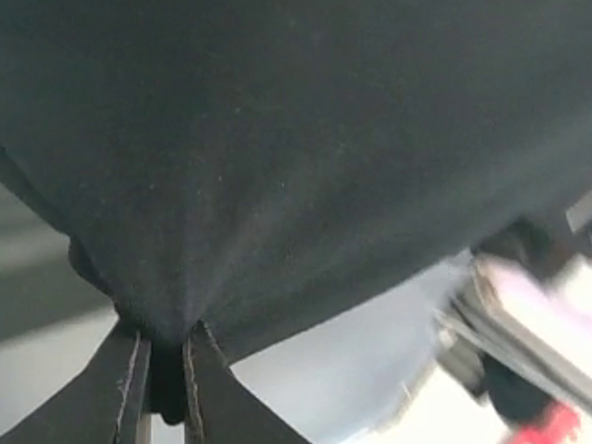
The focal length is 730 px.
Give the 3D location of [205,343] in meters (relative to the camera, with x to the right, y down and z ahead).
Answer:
(-0.015, 0.021, 0.122)

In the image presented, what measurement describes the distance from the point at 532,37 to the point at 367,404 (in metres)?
0.791

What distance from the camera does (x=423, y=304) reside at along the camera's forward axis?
2.869 ft

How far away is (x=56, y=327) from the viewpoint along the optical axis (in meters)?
0.407

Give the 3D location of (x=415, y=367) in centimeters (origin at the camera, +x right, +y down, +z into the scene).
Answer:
(15.9, 19.8, 101.9)

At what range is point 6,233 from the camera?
0.336 metres

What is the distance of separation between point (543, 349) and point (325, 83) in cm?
77.9

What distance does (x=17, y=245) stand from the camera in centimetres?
34.6

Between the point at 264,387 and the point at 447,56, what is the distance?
51.8 centimetres

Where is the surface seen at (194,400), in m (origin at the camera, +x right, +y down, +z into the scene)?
(-0.014, 0.024, 0.096)

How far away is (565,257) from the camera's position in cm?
50.0

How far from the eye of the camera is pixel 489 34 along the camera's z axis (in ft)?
0.786

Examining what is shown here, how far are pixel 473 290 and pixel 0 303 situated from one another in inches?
27.43

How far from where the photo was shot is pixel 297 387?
760mm

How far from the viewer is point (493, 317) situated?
94.5cm

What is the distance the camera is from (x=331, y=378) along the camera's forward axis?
812 mm
